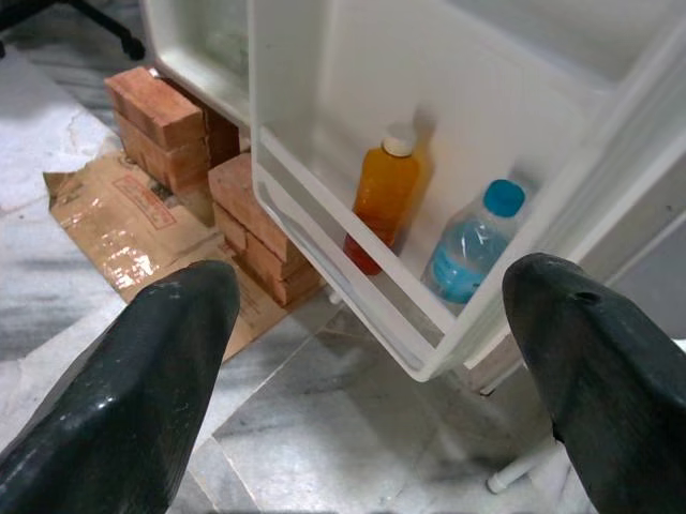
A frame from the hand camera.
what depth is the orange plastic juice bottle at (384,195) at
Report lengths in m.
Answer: 0.425 m.
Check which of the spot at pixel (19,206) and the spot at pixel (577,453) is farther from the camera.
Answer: The spot at pixel (19,206).
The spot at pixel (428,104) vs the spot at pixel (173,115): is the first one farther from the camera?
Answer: No.
